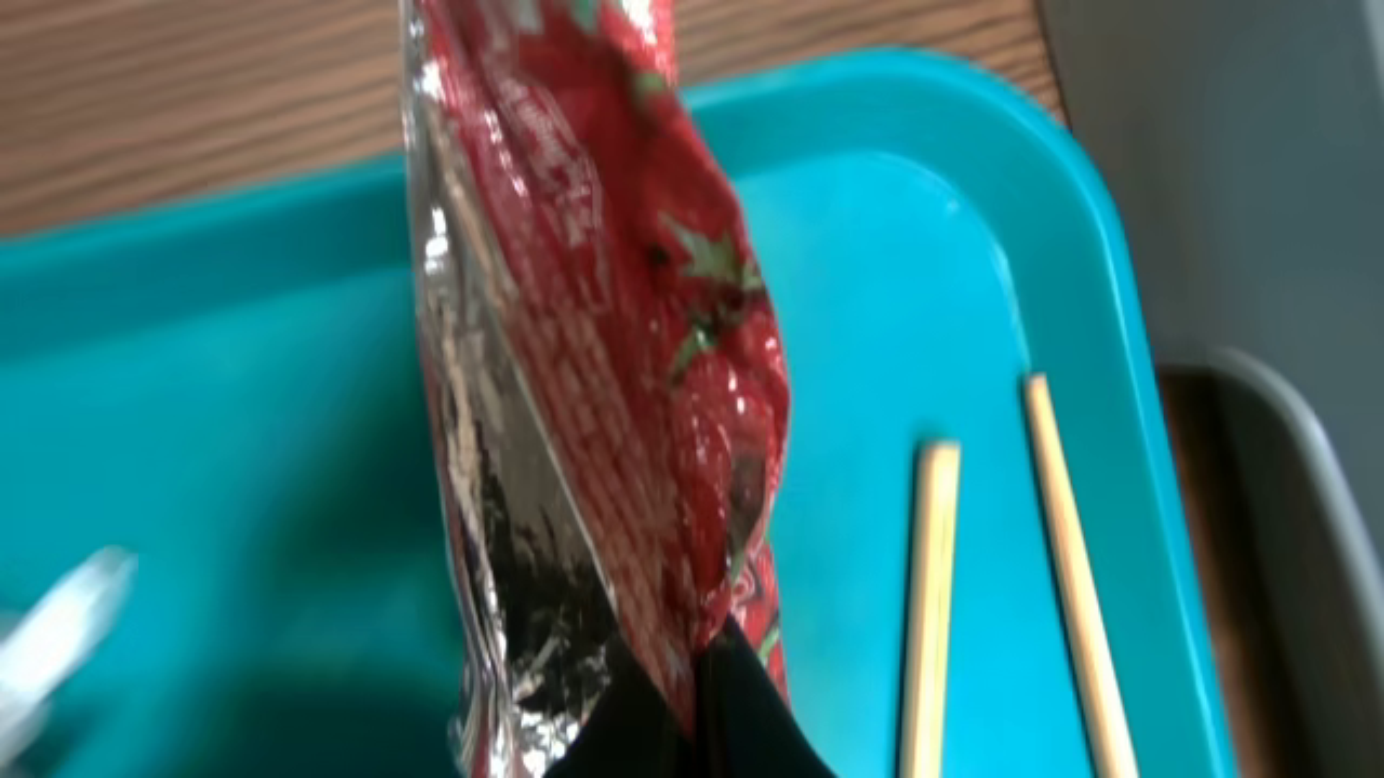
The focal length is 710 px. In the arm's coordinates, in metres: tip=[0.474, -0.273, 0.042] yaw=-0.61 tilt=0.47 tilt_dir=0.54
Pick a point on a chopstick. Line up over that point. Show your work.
Chopstick: at (1108, 727)
Going straight down, the gripper lands at: (647, 562)
Offset right in the picture ≈ 0.100 m
Offset up in the picture ≈ -0.040 m
Picture right, in the arm's axes = (cos(yaw), sin(yaw)) = (cos(-0.61), sin(-0.61)) = (0.820, -0.573)
Picture up, in the arm's axes = (-sin(yaw), cos(yaw)) = (0.573, 0.820)
Move = offset right × picture right + offset up × picture up = 0.100 × (0.820, -0.573) + (-0.040) × (0.573, 0.820) = (0.059, -0.090) m
Goal = tip + move = (0.474, -0.273) + (0.059, -0.090) = (0.533, -0.363) m
Length of the move = √(0.059² + (-0.090)²) = 0.108 m
Lined up to begin with (within 0.02 m)? 0.108 ≥ 0.02, so no
